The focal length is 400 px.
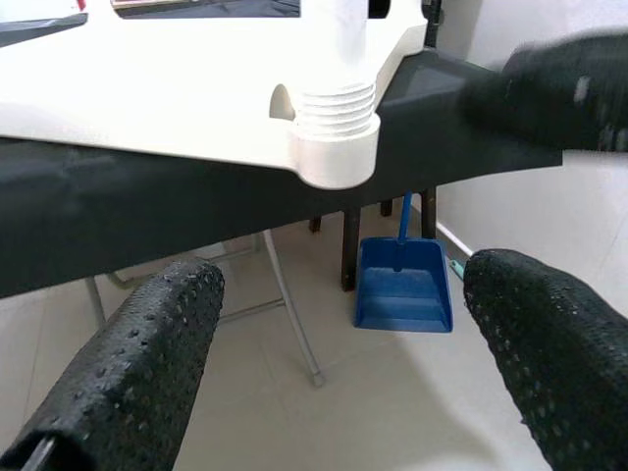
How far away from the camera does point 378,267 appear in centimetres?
117.8

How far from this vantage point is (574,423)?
6.5 centimetres

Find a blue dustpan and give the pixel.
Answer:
[402, 295]

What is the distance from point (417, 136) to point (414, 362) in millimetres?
700

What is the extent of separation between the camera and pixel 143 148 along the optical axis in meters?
0.336

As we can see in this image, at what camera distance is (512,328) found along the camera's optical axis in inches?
3.25

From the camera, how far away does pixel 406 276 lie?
1145 millimetres

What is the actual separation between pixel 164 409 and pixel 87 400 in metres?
0.015

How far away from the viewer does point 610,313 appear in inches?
2.71

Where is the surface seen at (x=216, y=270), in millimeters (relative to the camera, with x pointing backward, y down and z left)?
(-98, 9, 25)

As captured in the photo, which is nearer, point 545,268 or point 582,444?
point 582,444

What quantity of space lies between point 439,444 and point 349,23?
862 mm

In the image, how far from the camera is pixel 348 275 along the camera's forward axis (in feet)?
3.669

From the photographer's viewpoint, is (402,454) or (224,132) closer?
(224,132)

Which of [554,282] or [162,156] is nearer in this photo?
[554,282]

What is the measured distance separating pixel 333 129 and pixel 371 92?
1.25 inches

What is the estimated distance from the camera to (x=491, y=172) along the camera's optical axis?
18.59 inches

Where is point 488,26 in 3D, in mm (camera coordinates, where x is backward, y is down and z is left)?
(-892, -467, -383)
